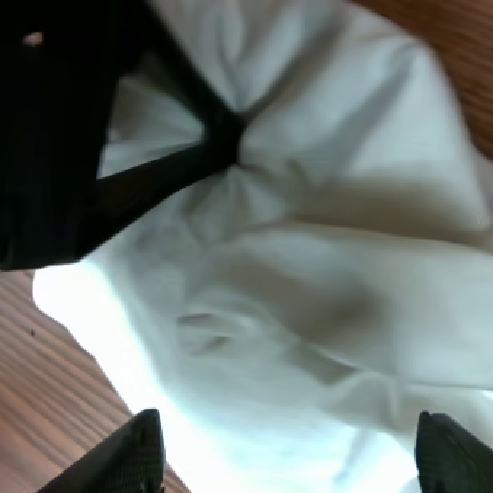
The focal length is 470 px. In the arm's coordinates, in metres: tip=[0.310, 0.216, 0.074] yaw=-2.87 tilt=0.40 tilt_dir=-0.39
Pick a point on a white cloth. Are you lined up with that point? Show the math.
White cloth: at (339, 293)
Where the gripper would land: (350, 353)
Gap right in the image ≈ -0.004 m
Gap up in the image ≈ 0.018 m
Image right, in the arm's axes = (cos(yaw), sin(yaw)) = (cos(-2.87), sin(-2.87)) = (-0.963, -0.268)
Image up, in the arm's axes = (-sin(yaw), cos(yaw)) = (0.268, -0.963)
Move = gap right × image right + gap up × image up = -0.004 × (-0.963, -0.268) + 0.018 × (0.268, -0.963) = (0.009, -0.016) m
Target = tip + move = (0.310, 0.216) + (0.009, -0.016) = (0.319, 0.200) m
Distance to move = √(0.009² + (-0.016)²) = 0.018 m
Lined up (within 0.02 m)? 0.018 < 0.02, so yes
